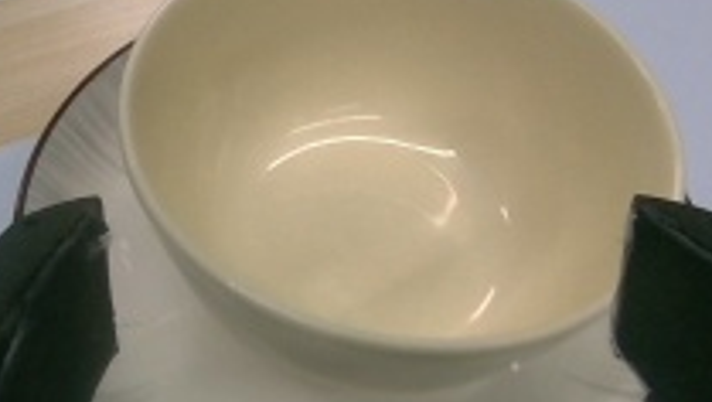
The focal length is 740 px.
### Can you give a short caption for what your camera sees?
Empty cream bowl between gripper fingers

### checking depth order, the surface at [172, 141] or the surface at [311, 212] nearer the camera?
surface at [172, 141]

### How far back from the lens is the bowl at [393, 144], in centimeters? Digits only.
22.7

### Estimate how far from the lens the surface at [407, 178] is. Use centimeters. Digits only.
22.6

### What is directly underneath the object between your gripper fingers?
A plate with a dark rim is under the bowl.

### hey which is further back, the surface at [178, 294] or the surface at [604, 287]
surface at [178, 294]

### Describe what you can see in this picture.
An empty, shiny cream-colored bowl sits on a pale plate with a dark rim, with two dark gripper fingers on either side.

